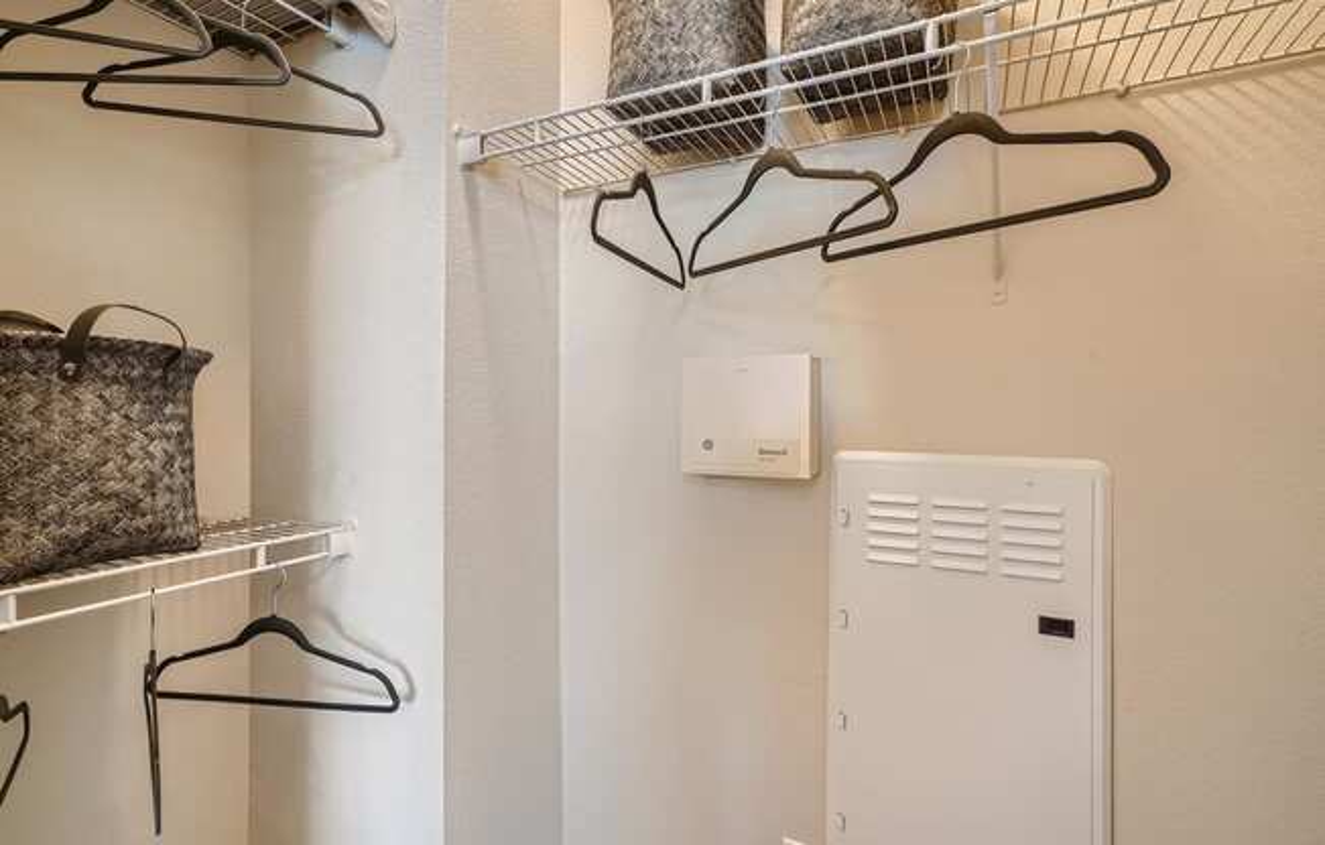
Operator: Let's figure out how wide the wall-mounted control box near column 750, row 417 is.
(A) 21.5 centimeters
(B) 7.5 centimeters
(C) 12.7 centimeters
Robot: (A) 21.5 centimeters
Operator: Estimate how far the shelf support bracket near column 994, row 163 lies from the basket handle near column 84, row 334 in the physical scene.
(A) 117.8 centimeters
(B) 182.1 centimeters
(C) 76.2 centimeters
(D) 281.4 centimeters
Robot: (A) 117.8 centimeters
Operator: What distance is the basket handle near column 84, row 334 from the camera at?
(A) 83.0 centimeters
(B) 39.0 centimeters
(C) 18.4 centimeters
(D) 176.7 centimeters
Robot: (A) 83.0 centimeters
